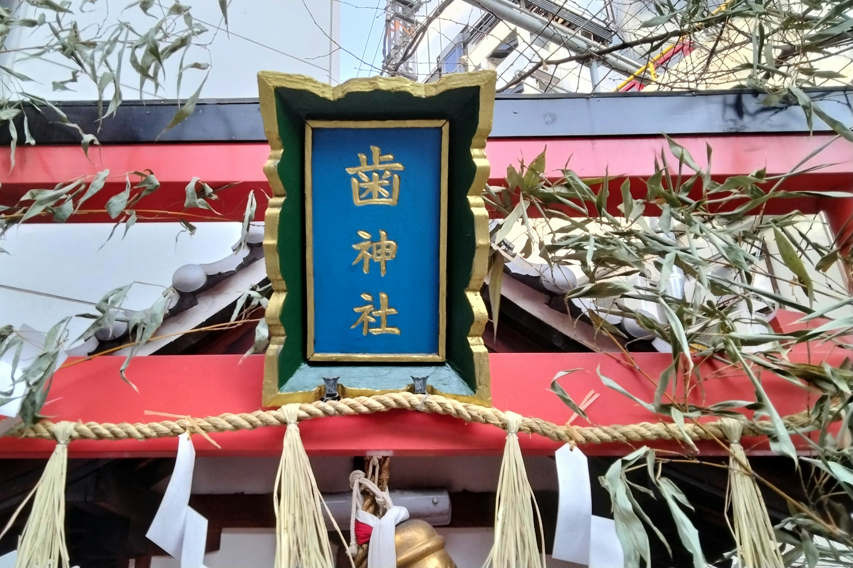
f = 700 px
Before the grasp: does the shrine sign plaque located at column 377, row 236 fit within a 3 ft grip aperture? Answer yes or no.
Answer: Yes.
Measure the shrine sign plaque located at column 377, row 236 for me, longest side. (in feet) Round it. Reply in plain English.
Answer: In real life, the shrine sign plaque located at column 377, row 236 is about 2 ft long.
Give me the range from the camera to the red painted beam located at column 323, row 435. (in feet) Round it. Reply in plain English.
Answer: Along the camera's viewing axis, the red painted beam located at column 323, row 435 is 5 ft out.
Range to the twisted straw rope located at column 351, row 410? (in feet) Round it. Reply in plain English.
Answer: Seen from the camera, the twisted straw rope located at column 351, row 410 lies at a depth of 4 ft.
